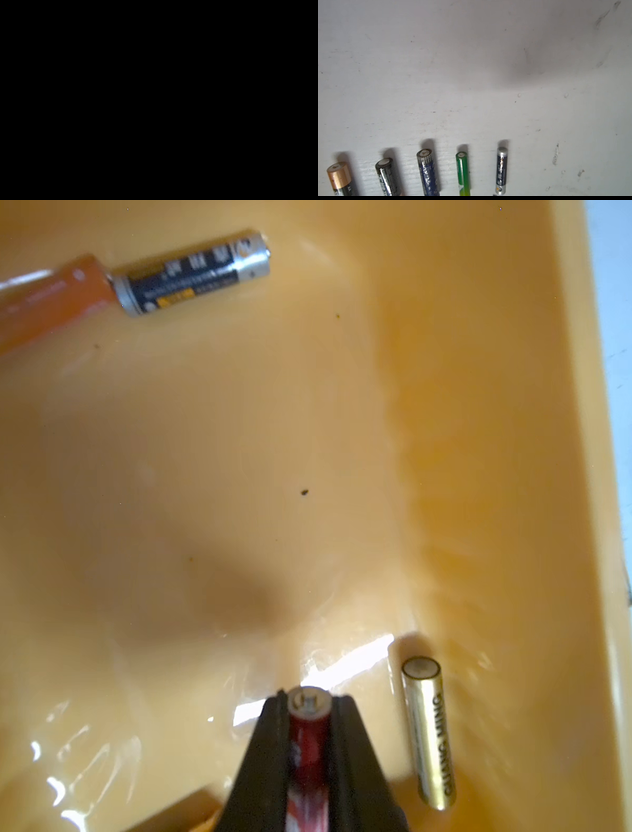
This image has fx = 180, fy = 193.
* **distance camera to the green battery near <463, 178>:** 15.4 cm
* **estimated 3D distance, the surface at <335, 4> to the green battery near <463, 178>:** 15.7 cm
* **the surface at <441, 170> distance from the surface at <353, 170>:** 7.8 cm
